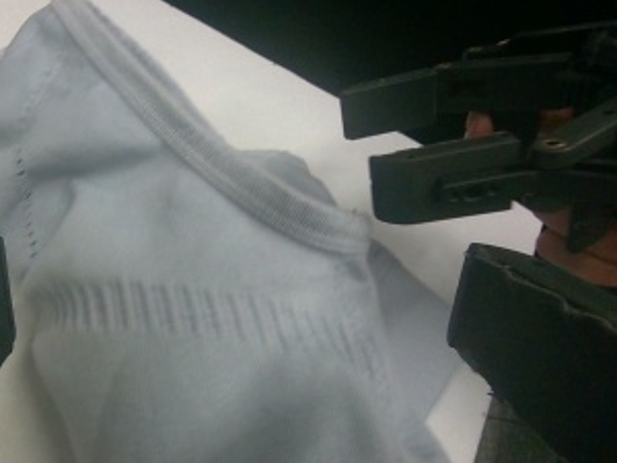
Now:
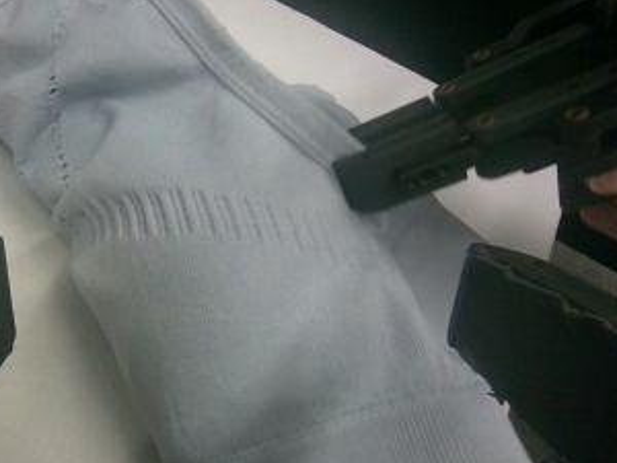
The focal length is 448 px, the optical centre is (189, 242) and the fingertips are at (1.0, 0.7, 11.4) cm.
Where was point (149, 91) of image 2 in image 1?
[111, 170]
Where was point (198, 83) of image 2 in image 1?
[158, 160]
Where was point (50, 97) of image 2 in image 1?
[18, 179]
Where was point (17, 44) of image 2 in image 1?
out of view
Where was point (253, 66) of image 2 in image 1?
[212, 140]
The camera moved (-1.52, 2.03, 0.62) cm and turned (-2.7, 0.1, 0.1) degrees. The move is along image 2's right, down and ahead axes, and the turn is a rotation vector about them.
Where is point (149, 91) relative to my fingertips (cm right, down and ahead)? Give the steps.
Same point in image 1: (111, 170)
Lens distortion: small
With the camera's turn undone = (111, 170) rotated by (2.7, -0.1, -0.1) degrees = (109, 148)
Shift in y = 148 − 91 = 57 px
Pixels from centre = 148 − 242 = -94 px
Depth = (focal length × move down − pixels from centre × move ahead) / shift = (448 × 2.03 − (-94) × 0.62) / 57 = (909.44 − (-58.28)) / 57 = 967.72 / 57 = 17.0 cm
Right of the camera = (x − centre x) × depth / focal length = (149 − 189) × 17.0 / 448 = -1.5 cm
Down from the camera = (y − centre y) × depth / focal length = (91 − 242) × 17.0 / 448 = -5.7 cm
From the fingertips = (right, down, depth) − fingertips = (-1.5, -5.7, 17.0) − (1.0, 0.7, 11.4) = (-2.5, -6.4, 5.6) cm
Would closing now pinch that exact spot? no
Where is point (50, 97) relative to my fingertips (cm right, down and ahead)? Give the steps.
Same point in image 1: (18, 179)
Lens distortion: small
With the camera's turn undone = (18, 179) rotated by (2.7, -0.1, -0.1) degrees = (16, 158)
Shift in y = 158 − 97 = 61 px
Pixels from centre = 158 − 242 = -84 px
Depth = (focal length × move down − pixels from centre × move ahead) / shift = (448 × 2.03 − (-84) × 0.62) / 61 = (909.44 − (-52.08)) / 61 = 961.52 / 61 = 15.8 cm
Right of the camera = (x − centre x) × depth / focal length = (50 − 189) × 15.8 / 448 = -4.9 cm
Down from the camera = (y − centre y) × depth / focal length = (97 − 242) × 15.8 / 448 = -5.1 cm
From the fingertips = (right, down, depth) − fingertips = (-4.9, -5.1, 15.8) − (1.0, 0.7, 11.4) = (-5.9, -5.8, 4.4) cm
Would closing now pinch that exact spot? no
